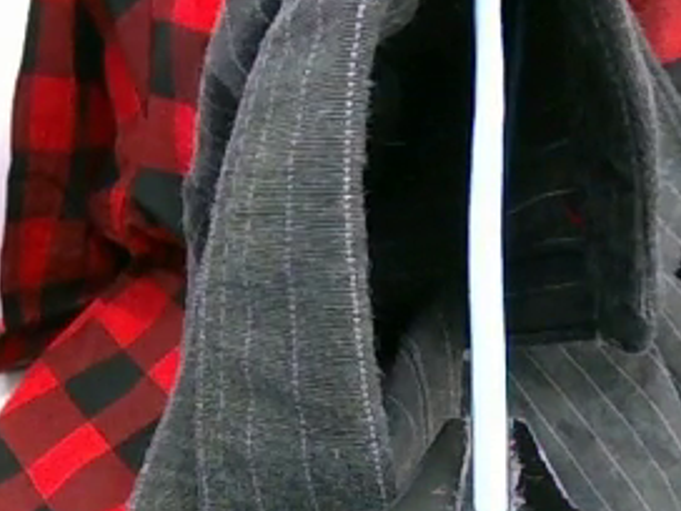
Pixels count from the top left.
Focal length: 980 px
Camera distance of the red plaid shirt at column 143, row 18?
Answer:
Roughly 50.4 centimeters from the viewpoint.
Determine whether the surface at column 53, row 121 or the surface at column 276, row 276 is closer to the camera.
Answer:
Should be the surface at column 276, row 276.
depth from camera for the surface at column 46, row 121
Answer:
It's 53.9 centimeters away.
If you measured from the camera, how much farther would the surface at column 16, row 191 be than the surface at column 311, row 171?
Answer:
Something like 41.7 centimeters.
